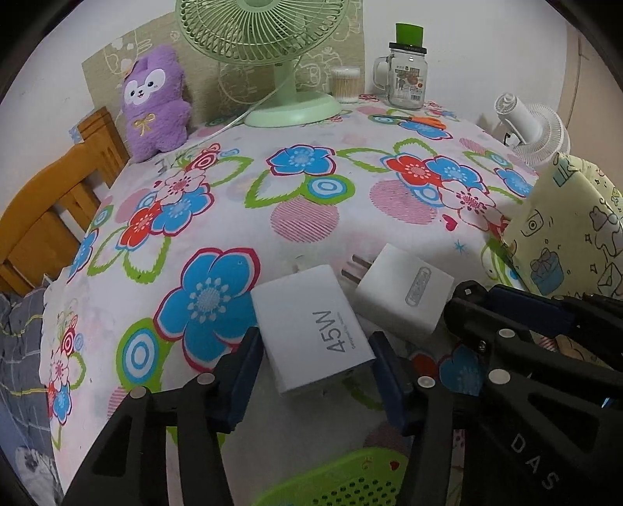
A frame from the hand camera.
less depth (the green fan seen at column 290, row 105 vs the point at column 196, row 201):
the point at column 196, row 201
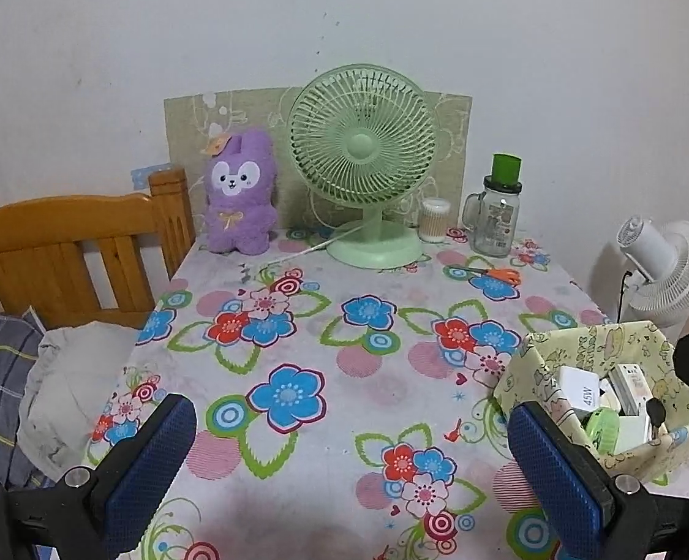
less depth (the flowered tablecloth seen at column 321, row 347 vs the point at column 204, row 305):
the flowered tablecloth seen at column 321, row 347
